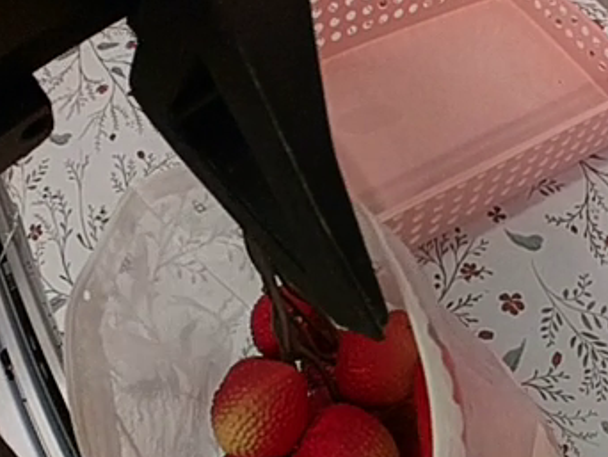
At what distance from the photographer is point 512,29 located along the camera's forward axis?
501mm

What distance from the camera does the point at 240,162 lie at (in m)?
0.122

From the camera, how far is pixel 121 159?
18.80 inches

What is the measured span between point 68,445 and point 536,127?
415mm

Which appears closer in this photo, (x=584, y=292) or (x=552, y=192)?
(x=584, y=292)

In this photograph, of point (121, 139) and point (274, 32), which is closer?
point (274, 32)

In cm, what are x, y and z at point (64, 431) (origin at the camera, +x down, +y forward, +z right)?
(13.2, 37.8, -16.7)

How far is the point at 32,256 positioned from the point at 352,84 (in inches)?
11.32

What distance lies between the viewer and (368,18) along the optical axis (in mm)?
487

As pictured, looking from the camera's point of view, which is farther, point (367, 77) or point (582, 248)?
point (367, 77)

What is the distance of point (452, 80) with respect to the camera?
475 millimetres

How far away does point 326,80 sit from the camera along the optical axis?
489mm

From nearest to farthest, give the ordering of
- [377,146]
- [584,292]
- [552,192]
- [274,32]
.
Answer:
[274,32], [584,292], [552,192], [377,146]

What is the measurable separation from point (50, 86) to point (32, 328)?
239mm

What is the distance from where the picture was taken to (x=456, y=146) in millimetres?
443

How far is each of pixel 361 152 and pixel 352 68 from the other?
0.087 m

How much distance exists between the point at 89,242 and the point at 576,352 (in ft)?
1.166

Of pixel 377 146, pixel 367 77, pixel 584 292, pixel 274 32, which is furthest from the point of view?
pixel 367 77

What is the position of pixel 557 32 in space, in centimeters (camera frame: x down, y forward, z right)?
(-17.6, 48.2, 21.6)

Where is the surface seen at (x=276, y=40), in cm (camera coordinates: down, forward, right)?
(-2.9, 9.0, -0.5)

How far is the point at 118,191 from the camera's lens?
462mm

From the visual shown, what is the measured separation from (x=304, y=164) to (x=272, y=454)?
6.21 inches

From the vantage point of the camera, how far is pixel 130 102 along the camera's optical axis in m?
0.509
